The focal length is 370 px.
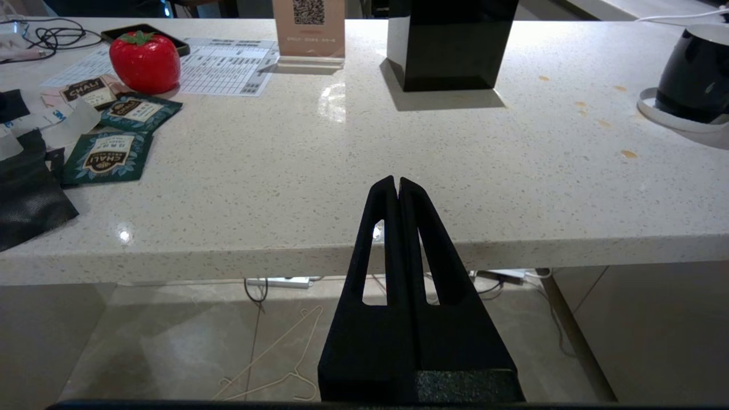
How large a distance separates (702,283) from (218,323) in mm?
1294

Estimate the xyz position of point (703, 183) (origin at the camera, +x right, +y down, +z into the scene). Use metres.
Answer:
(0.344, -0.022, 0.380)

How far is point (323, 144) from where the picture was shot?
0.41m

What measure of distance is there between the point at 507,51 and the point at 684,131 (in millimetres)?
298

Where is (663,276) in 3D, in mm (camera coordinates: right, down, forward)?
(684, 167, 854)

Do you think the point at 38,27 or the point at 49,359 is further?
the point at 49,359

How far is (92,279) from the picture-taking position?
309 millimetres

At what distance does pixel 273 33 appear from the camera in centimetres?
68.6

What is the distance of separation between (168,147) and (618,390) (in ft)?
4.03

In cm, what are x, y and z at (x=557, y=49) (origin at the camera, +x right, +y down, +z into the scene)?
(33.7, -27.9, 66.1)

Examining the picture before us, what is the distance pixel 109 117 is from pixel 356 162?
29.6cm

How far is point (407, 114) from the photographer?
0.47 meters

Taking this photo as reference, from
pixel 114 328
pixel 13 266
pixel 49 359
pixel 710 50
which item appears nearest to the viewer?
pixel 13 266

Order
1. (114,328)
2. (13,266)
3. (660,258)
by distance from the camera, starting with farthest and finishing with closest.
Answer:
(114,328)
(660,258)
(13,266)

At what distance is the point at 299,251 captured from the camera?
0.30 meters

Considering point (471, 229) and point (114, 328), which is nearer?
point (471, 229)

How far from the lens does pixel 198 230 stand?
314 mm

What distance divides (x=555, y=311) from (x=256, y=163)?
1.26m

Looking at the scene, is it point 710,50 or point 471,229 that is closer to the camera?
point 471,229

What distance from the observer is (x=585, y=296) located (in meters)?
1.14

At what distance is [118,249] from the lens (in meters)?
0.30

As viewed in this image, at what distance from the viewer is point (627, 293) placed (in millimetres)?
962

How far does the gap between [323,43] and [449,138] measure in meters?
0.27
